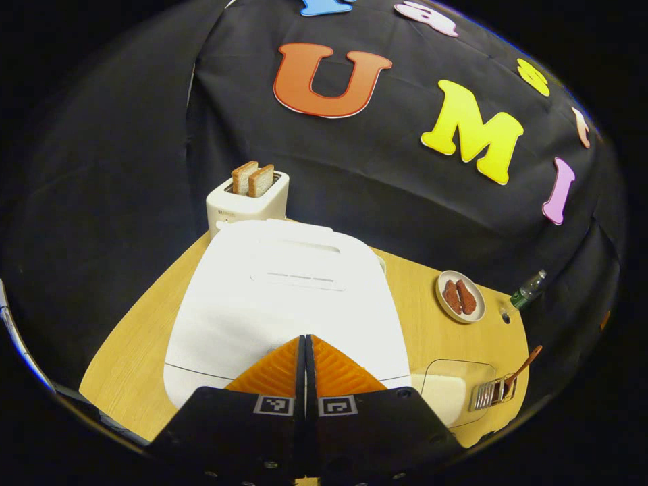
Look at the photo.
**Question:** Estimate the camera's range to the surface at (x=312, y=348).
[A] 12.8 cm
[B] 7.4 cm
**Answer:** [A]

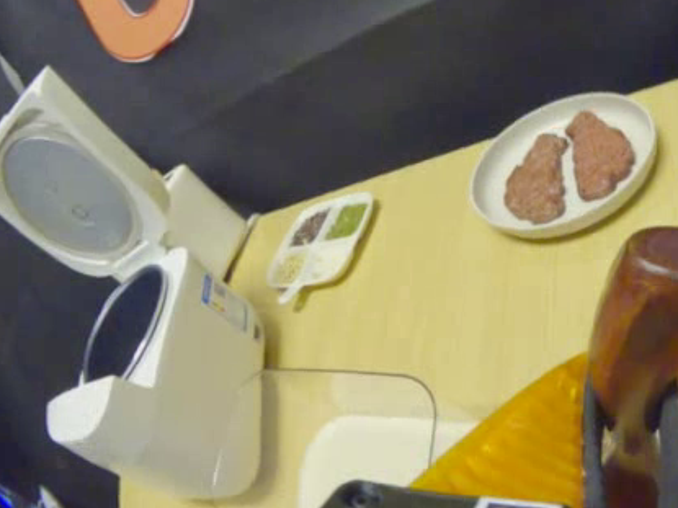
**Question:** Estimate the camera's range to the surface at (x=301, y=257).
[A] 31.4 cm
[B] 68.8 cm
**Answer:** [B]

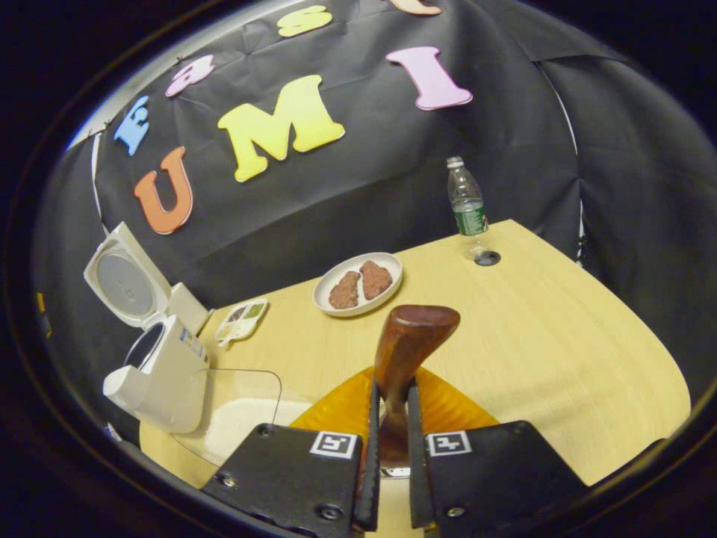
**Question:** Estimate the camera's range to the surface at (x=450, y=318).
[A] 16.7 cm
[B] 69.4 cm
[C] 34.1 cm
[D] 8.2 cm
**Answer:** [D]

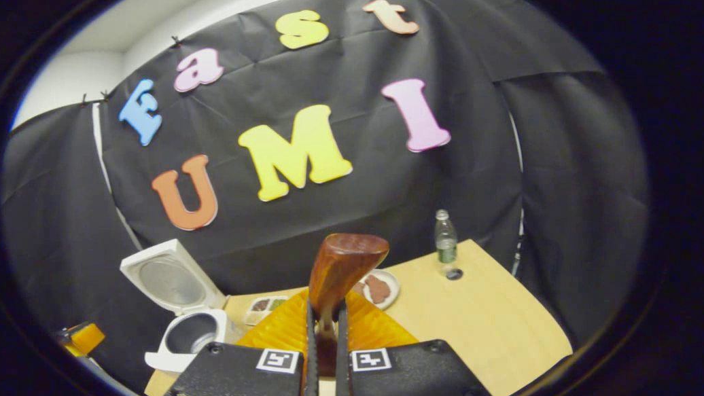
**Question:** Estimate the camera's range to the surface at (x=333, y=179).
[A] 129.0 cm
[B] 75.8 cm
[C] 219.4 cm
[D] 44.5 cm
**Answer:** [B]

